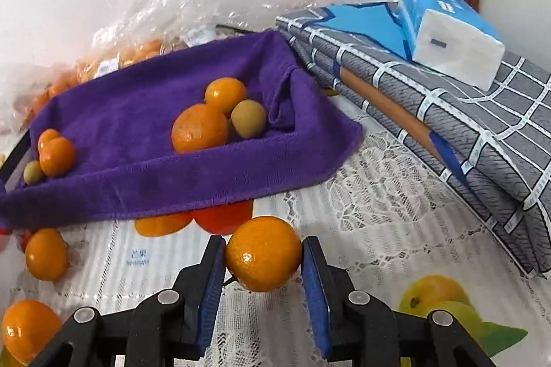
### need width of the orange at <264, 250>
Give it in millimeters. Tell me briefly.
Maybe 31 mm.

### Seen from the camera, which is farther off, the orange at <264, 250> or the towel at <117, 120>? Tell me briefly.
Looks like the towel.

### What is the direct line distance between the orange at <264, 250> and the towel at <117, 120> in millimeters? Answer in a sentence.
That's roughly 247 mm.

